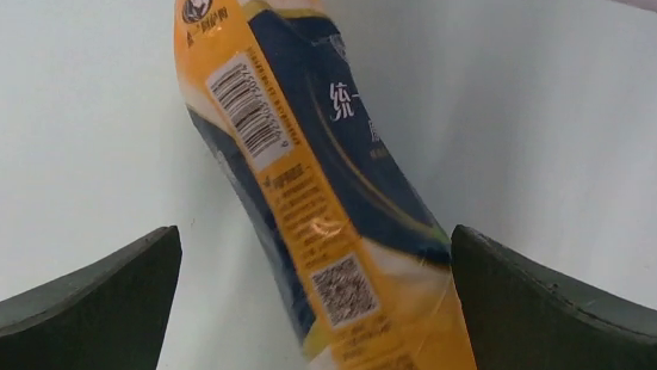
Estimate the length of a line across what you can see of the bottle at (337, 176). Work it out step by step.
True size ≈ 4.8 cm
Edges: (251, 217), (388, 152)
Size in pixels = √((388 - 251)² + (217 - 152)²) = 152 px
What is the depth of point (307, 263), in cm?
13.8
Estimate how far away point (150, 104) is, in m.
0.22
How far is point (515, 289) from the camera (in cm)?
10.0
